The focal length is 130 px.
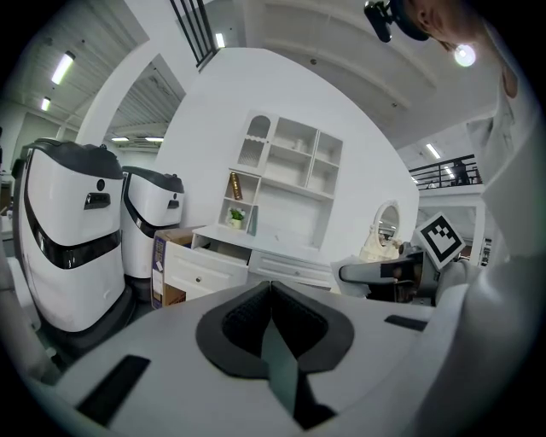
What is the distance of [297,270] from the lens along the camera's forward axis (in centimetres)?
77.1

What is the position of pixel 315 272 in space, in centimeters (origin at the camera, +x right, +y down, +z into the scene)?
(29.0, 34.8, 78.2)

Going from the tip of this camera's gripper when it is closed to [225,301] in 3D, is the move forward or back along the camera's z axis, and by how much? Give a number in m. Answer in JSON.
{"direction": "back", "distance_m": 0.038}

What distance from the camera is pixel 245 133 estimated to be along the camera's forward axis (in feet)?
3.378

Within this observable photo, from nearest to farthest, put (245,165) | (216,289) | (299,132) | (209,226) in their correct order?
1. (216,289)
2. (209,226)
3. (245,165)
4. (299,132)

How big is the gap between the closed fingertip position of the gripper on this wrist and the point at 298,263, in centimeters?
71.3

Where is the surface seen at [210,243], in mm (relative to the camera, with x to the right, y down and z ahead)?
(-516, 205, 1028)

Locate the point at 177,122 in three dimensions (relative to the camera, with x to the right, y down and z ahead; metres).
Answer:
(-1.208, -1.268, 1.215)

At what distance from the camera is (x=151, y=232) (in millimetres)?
741

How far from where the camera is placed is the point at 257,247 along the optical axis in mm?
758

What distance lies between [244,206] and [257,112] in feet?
3.039

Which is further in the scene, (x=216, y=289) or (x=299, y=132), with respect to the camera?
(x=299, y=132)

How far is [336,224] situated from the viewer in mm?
1370

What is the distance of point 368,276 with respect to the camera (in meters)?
0.139

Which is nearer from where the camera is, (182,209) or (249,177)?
(249,177)

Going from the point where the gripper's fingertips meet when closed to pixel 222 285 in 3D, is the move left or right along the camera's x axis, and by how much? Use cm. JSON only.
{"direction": "left", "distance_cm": 21.4}

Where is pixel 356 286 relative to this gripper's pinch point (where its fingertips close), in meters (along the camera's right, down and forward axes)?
(0.121, 0.048, 0.051)

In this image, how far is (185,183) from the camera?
1.264 m

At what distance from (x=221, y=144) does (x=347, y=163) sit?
147.9cm

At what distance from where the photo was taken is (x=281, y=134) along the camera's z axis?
49.91 inches

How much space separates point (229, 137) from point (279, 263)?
1378 mm

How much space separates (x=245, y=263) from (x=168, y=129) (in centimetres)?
193.9

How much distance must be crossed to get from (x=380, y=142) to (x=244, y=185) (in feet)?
6.679

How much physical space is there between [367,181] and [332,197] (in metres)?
0.762

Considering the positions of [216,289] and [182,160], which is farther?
[182,160]

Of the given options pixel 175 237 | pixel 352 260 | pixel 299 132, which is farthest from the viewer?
pixel 299 132

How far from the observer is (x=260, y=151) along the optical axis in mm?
1053
